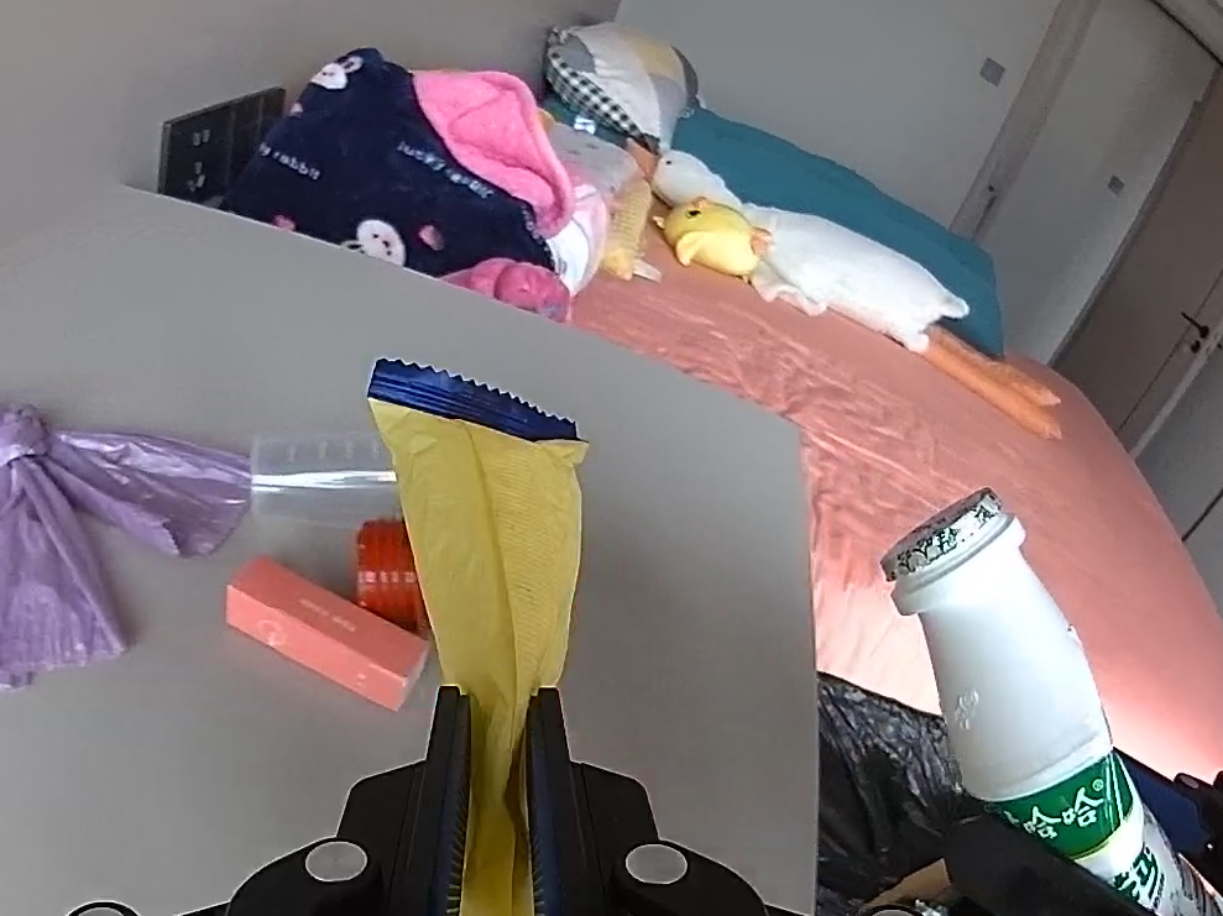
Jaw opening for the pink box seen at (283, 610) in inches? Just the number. 1.0
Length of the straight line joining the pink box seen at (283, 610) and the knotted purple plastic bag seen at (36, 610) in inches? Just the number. 3.3
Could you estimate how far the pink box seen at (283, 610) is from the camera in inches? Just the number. 9.1
